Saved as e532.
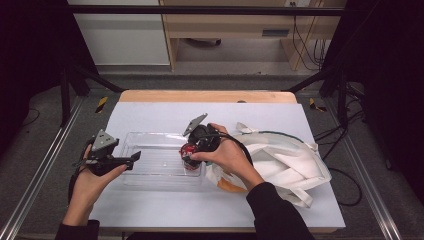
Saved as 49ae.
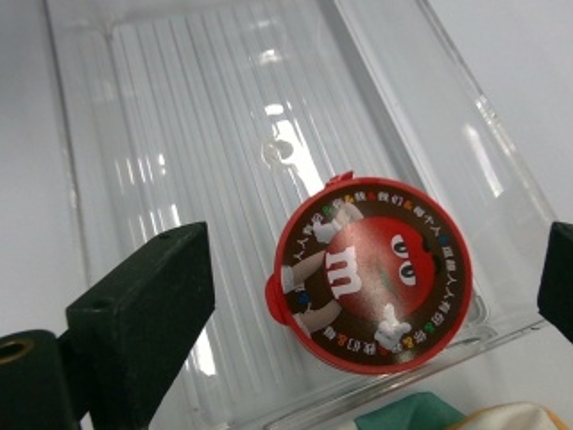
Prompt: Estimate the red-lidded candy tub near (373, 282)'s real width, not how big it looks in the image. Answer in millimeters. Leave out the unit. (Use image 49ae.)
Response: 63

